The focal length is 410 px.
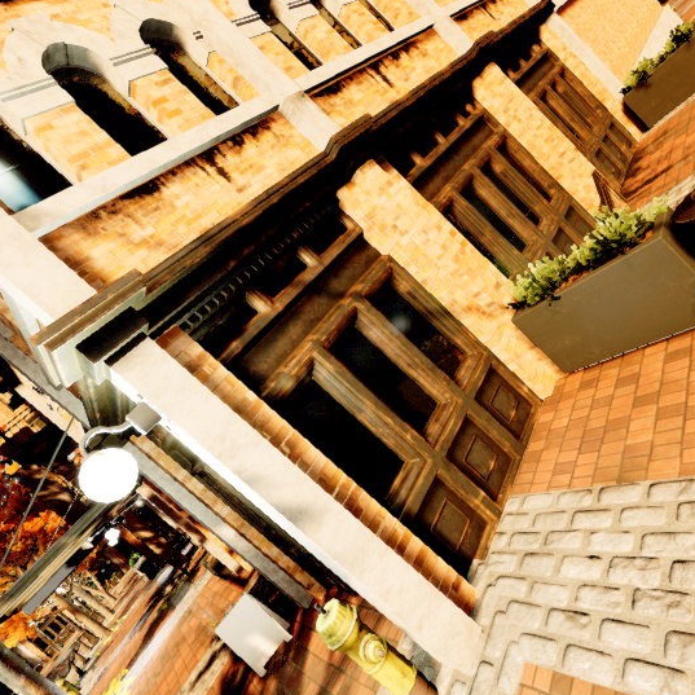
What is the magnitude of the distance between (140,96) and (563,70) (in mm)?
8884

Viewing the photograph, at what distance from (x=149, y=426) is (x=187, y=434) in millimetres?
241

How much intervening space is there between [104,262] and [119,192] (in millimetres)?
615

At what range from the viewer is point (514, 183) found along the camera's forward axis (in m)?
6.24

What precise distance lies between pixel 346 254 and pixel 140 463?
3.56 m

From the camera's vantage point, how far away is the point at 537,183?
265 inches

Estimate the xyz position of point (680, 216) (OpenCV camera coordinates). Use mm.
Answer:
(2410, -944, 3114)

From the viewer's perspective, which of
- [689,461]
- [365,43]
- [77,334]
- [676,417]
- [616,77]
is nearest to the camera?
[77,334]

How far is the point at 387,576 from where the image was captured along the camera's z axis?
276cm

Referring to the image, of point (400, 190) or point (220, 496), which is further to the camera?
point (220, 496)

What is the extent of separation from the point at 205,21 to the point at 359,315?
322cm

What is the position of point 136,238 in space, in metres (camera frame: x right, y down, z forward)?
(-1.57, -0.80, 3.05)

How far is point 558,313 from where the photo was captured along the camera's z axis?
4.02 metres

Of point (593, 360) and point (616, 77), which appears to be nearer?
point (593, 360)

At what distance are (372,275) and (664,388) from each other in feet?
8.56

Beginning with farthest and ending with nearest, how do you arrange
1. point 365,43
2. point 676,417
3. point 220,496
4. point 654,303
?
point 365,43 → point 220,496 → point 654,303 → point 676,417

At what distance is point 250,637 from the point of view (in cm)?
487

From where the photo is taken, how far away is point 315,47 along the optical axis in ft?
16.9

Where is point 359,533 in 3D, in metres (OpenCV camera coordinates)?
(0.07, 1.27, 2.78)

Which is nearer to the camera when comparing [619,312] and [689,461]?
[689,461]

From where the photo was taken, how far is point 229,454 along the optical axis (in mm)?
2602

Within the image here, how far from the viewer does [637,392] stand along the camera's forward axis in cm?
351

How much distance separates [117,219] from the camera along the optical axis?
304 centimetres
